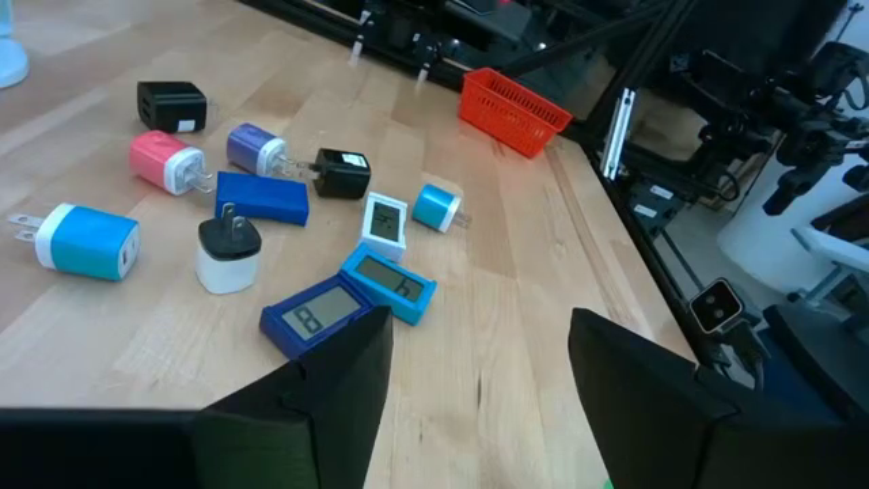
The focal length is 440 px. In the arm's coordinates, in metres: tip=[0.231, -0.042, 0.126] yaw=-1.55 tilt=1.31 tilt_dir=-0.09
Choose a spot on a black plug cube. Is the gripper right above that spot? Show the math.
Black plug cube: at (170, 101)
Where the gripper would land: below the image
Error right in the image ≈ -0.192 m
Error up in the image ≈ 0.259 m
Image right, in the arm's axes = (cos(yaw), sin(yaw)) = (cos(-1.55), sin(-1.55)) = (0.021, -1.000)
Image up, in the arm's axes = (-sin(yaw), cos(yaw)) = (1.000, 0.021)
Move = error right * image right + error up * image up = -0.192 * (0.021, -1.000) + 0.259 * (1.000, 0.021) = (0.255, 0.197) m
Goal = tip + move = (0.231, -0.042) + (0.255, 0.197) = (0.486, 0.155) m
Length of the move = sqrt(0.255^2 + 0.197^2) = 0.322 m
Lined up (within 0.02 m)? 0.322 >= 0.02, so no
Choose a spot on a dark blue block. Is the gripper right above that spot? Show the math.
Dark blue block: at (266, 197)
Where the gripper would land: below the image
Error right in the image ≈ -0.095 m
Error up in the image ≈ 0.198 m
Image right, in the arm's axes = (cos(yaw), sin(yaw)) = (cos(-1.55), sin(-1.55)) = (0.021, -1.000)
Image up, in the arm's axes = (-sin(yaw), cos(yaw)) = (1.000, 0.021)
Move = error right * image right + error up * image up = -0.095 * (0.021, -1.000) + 0.198 * (1.000, 0.021) = (0.196, 0.099) m
Goal = tip + move = (0.231, -0.042) + (0.196, 0.099) = (0.427, 0.057) m
Length of the move = sqrt(0.196^2 + 0.099^2) = 0.220 m
Lined up (within 0.02 m)? 0.220 >= 0.02, so no
